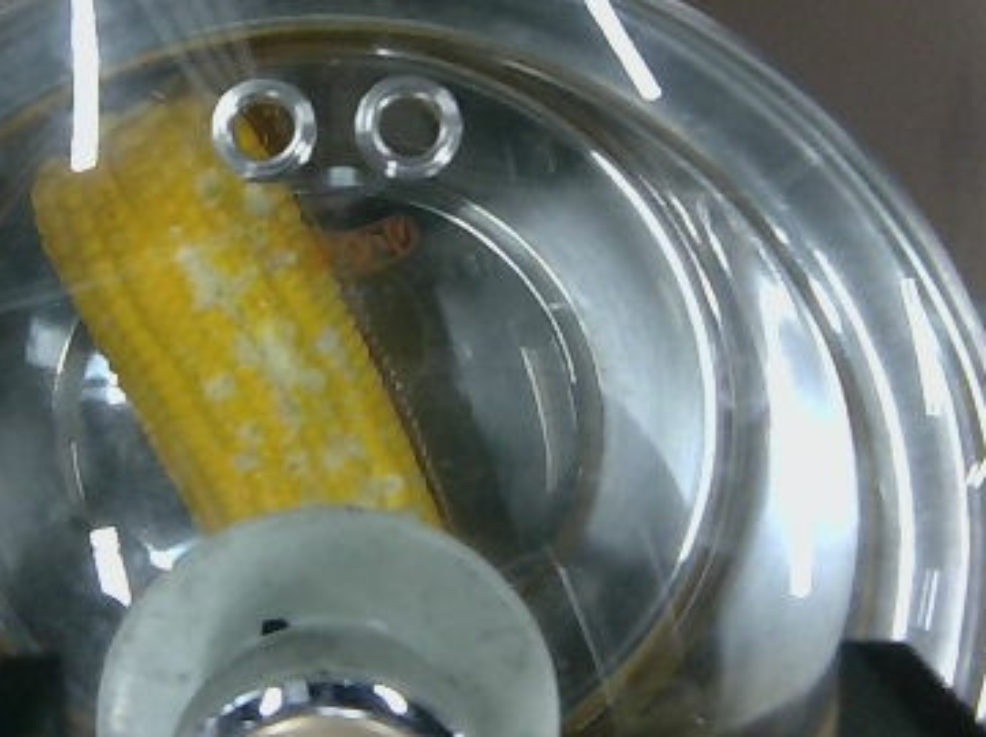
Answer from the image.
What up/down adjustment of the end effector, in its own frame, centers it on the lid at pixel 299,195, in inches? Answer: 2.1 inches up
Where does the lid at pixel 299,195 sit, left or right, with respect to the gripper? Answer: left
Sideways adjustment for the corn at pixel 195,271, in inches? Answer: 1.7 inches to the left
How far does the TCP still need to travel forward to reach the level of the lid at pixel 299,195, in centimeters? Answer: 11.2 centimeters
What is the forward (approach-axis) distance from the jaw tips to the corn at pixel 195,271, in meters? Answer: 0.096 meters
